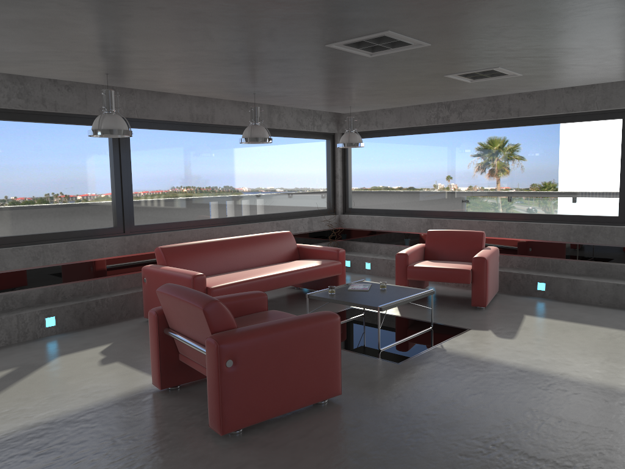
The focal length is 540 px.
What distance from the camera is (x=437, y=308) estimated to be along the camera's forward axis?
22.3 feet

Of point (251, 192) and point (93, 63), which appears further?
point (251, 192)

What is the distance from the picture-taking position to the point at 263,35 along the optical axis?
12.1 ft

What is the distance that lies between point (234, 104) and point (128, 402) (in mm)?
5070

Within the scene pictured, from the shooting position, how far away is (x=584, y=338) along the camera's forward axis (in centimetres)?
548

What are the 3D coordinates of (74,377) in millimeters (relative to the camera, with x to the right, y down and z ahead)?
(-2048, 1225, 4651)

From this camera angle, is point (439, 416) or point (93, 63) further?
point (93, 63)

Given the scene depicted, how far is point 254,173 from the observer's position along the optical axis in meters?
8.62

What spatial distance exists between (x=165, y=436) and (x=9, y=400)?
4.94ft

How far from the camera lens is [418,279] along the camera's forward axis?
22.7ft

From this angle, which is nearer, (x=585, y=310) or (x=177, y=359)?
(x=177, y=359)

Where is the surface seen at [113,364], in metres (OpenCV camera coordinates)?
(-1.82, 1.19, 4.94)

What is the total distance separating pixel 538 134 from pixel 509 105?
57cm

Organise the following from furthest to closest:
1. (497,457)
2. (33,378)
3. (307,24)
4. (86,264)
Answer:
1. (86,264)
2. (33,378)
3. (307,24)
4. (497,457)

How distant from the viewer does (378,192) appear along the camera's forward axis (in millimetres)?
9610

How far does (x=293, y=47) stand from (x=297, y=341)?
2.17 m

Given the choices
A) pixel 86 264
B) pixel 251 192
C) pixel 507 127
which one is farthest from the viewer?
pixel 251 192

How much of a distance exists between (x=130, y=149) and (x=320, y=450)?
16.3 feet

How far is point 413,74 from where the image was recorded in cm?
526

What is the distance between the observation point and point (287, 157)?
9.15 metres

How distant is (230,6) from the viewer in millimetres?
3066

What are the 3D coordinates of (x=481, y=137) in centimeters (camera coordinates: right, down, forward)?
(258, -147, 825)

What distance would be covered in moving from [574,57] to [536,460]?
3303 mm
